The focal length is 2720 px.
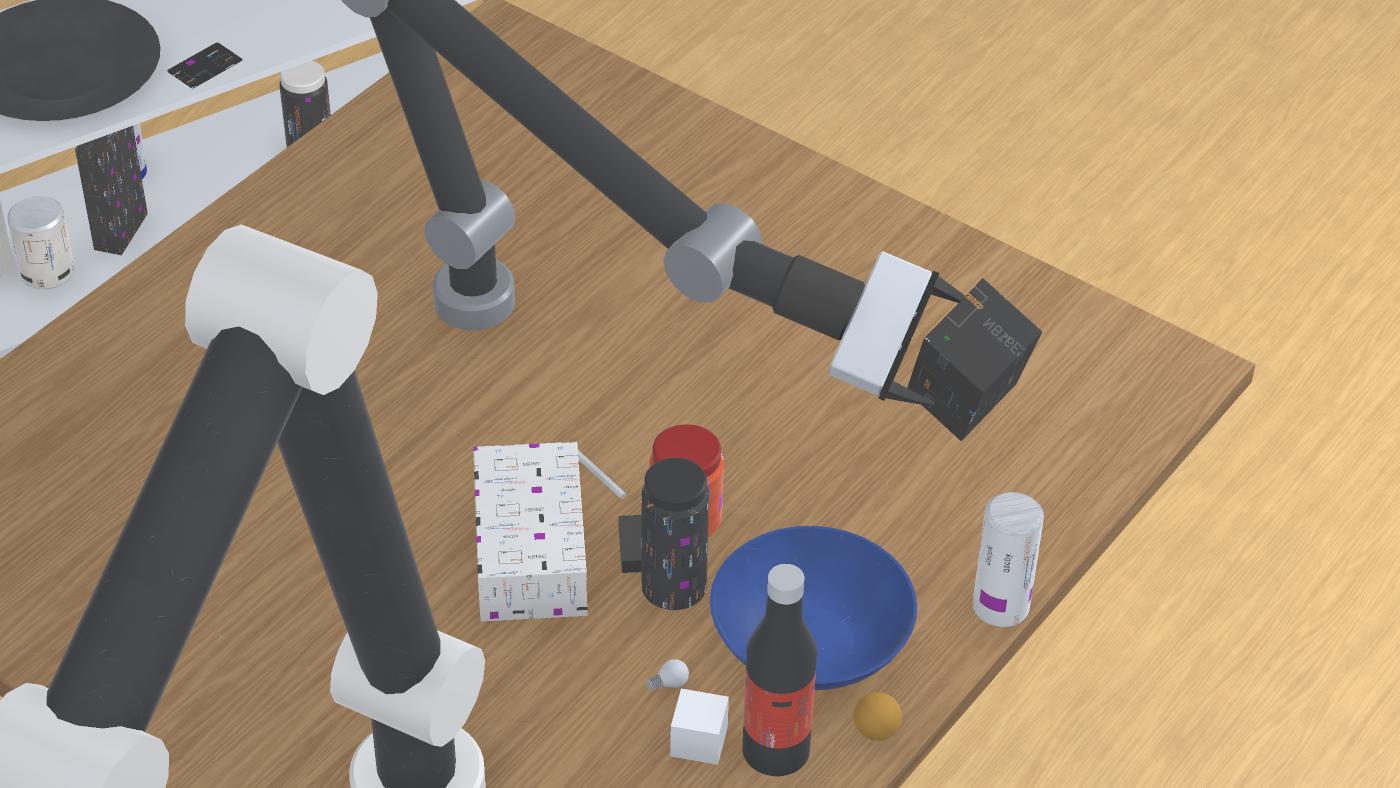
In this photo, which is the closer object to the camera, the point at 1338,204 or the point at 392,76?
the point at 392,76

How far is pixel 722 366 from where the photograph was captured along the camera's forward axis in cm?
276.0

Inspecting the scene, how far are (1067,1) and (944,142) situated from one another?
0.41 meters

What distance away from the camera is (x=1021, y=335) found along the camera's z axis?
2.37 metres

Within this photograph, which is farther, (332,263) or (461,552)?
(461,552)

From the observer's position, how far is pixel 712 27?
4.17 m

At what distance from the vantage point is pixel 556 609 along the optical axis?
2.51m

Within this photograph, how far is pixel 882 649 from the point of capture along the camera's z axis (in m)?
2.48

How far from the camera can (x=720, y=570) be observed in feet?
8.17

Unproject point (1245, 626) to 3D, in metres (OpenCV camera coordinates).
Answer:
(0.668, 0.285, 3.335)

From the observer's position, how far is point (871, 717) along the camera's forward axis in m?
2.40

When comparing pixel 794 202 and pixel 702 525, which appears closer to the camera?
pixel 702 525

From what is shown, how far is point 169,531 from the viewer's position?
1771 mm

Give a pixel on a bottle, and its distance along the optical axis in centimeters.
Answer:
[780, 680], 230.3 centimeters

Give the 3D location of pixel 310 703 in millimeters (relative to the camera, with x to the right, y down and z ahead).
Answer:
(-350, 278, 2445)

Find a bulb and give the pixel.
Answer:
(669, 675)

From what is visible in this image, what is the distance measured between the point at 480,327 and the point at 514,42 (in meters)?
0.48

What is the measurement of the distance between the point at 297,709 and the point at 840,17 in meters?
2.03

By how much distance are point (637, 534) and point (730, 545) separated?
0.09m
